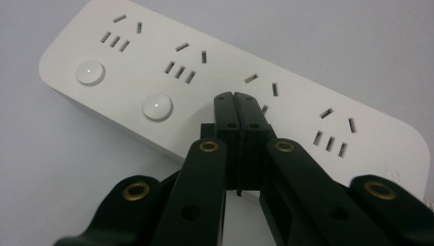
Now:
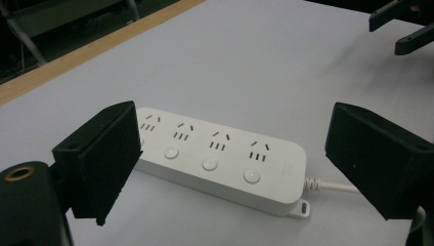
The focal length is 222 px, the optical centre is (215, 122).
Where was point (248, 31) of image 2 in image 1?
out of view
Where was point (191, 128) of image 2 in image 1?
[203, 57]
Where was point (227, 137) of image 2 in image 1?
[274, 91]
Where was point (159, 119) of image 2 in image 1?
[140, 27]
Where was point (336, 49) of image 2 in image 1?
out of view
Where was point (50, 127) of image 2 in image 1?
out of view
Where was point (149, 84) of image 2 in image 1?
out of view
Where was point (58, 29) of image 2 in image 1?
out of view
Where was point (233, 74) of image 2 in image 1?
out of view
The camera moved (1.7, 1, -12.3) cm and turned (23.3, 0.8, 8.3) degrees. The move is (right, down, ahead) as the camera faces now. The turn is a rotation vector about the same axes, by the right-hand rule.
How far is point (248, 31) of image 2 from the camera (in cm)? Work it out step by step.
Same point in image 1: out of view, so can't triangulate
Depth by eye ~ 45.7 cm
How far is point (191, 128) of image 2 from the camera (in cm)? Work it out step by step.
Same point in image 1: (203, 57)
Lens distortion: small
Without the rotation = (203, 57) rotated by (-23.3, -0.8, -8.3) degrees = (198, 151)
Shift in y = 151 - 128 = 23 px
Pixels from centre = 151 - 122 = 29 px
Depth = (focal length * move down - pixels from centre * move ahead) / shift = (222 * 1 - 29 * (-12.3)) / 23 = (222 - (-356.7)) / 23 = 578.7 / 23 = 25.2 cm
